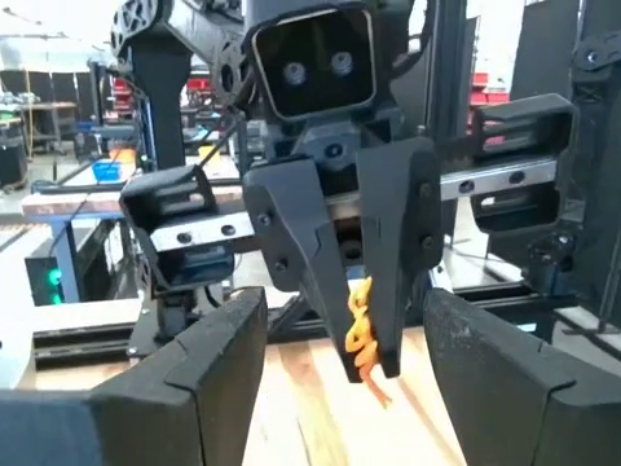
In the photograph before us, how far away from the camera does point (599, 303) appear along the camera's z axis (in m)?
2.12

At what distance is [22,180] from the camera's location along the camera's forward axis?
476.2 cm

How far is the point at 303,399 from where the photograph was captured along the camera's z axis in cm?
49.1

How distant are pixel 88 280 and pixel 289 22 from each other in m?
1.89

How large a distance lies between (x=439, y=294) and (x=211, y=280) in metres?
0.13

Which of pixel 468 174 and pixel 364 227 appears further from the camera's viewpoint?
pixel 468 174

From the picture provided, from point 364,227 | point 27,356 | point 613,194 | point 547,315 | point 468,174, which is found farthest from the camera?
point 613,194

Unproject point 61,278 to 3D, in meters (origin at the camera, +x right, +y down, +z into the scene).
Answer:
(-0.930, 0.171, 1.558)

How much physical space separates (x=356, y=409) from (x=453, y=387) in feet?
1.38

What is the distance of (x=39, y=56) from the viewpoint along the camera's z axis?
15.691ft

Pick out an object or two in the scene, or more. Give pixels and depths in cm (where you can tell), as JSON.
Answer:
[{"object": "leg", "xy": [369, 376]}, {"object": "trinket", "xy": [364, 339], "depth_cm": 11.6}]

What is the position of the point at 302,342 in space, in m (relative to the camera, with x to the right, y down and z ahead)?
(-0.012, 0.158, 0.605)

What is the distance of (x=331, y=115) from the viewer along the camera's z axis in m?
0.18

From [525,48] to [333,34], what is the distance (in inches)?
106.11

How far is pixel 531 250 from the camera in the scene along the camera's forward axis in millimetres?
692

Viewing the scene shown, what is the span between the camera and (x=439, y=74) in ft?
1.73

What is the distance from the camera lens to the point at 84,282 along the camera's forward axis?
1716mm

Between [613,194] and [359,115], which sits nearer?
[359,115]
